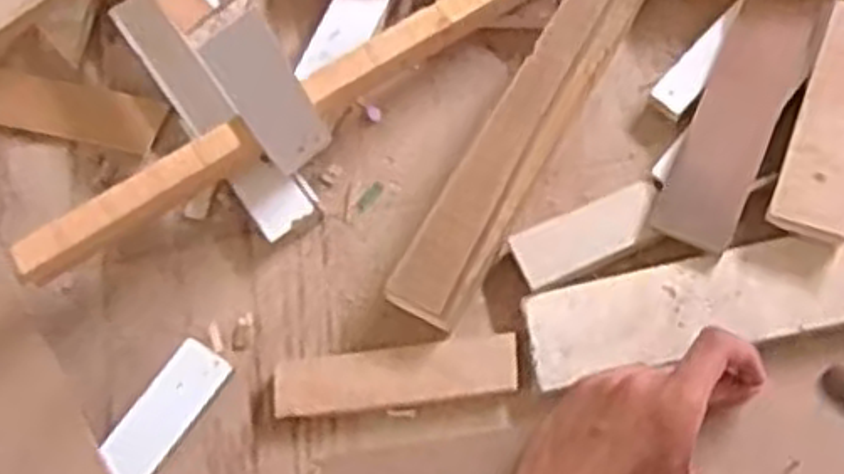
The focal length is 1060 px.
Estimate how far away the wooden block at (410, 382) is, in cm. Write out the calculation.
Edges: (268, 398), (518, 362)
Actual size ≈ 18.1 cm
Size in the image = √((518 − 268)² + (398 − 362)²) = 253 px
Depth = focal length × actual size / size in the image = 1060 × 18.1 / 253 = 75.8 cm
